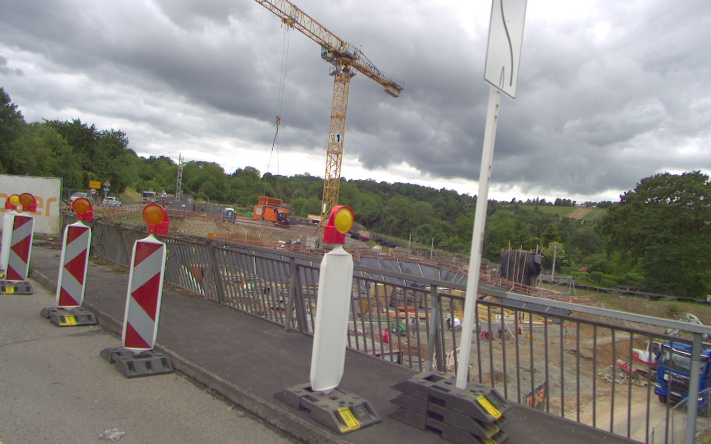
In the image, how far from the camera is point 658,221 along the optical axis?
70808mm

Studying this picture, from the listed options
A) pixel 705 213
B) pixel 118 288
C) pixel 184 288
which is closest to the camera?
pixel 118 288

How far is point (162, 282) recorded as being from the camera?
15.5 ft

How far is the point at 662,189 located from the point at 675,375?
189 feet

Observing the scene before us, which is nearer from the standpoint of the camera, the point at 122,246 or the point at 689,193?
the point at 122,246

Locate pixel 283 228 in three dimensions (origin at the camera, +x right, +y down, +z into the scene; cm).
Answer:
(-1058, 92, 6900)

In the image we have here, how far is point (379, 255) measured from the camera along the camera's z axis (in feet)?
228

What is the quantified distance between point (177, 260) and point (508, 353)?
30080 mm

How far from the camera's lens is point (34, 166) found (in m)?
55.1

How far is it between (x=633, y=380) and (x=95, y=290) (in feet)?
111

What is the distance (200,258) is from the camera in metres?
8.01

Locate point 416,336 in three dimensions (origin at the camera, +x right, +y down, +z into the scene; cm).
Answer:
(470, 856, 3615)

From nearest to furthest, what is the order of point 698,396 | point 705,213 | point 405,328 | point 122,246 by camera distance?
point 122,246 → point 698,396 → point 405,328 → point 705,213

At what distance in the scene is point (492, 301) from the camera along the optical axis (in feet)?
14.1

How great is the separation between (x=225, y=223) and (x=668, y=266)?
69.7 metres

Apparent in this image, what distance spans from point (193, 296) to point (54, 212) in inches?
409

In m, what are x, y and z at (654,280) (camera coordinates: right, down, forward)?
(48.95, 9.26, 75.50)

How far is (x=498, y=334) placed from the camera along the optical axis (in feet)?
130

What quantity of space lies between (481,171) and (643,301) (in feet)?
233

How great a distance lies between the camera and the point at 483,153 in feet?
10.8

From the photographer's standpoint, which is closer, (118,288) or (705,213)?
(118,288)

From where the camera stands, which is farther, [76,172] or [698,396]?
[76,172]

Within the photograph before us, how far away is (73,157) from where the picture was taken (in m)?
68.4
